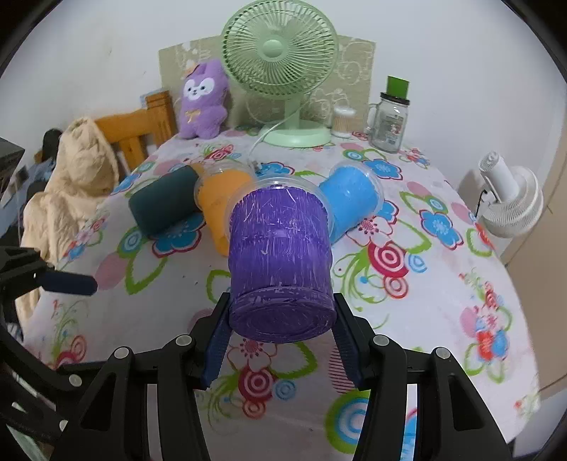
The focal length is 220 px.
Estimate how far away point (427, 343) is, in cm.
15.4
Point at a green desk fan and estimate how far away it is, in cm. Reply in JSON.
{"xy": [284, 78], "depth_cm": 30.6}
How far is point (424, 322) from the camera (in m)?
0.169
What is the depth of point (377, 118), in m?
0.409
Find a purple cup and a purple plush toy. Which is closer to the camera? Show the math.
Purple cup: at (280, 259), depth ~ 9.6 cm
Purple plush toy: at (202, 99), depth ~ 42.4 cm
Depths: 9.6 < 42.4
Answer: purple cup
